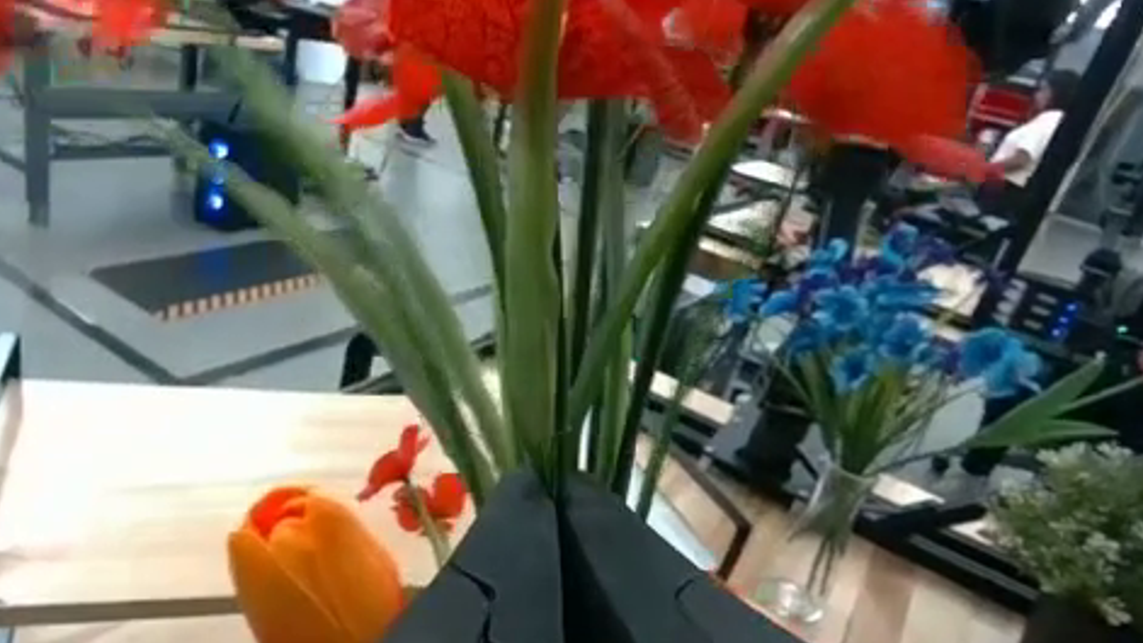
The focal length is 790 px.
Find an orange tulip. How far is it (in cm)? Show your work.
Position in the image: (316, 573)
Endpoints: (250, 630), (365, 530)
Size in pixels = sqrt((365 - 250)^2 + (630 - 530)^2) = 152 px
True size: about 3.5 cm
Depth = focal length * true size / size in pixels = 790 * 3.5 / 152 = 18.2 cm
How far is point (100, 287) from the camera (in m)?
2.963
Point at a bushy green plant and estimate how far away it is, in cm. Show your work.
Position in the image: (1129, 527)
Endpoints: (1124, 450), (1124, 622)
Size in pixels = 622 - 450 = 172 px
True size: about 13.8 cm
Depth = focal length * true size / size in pixels = 790 * 13.8 / 172 = 63.4 cm
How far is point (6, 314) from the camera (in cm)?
262.8
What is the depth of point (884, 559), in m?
0.796
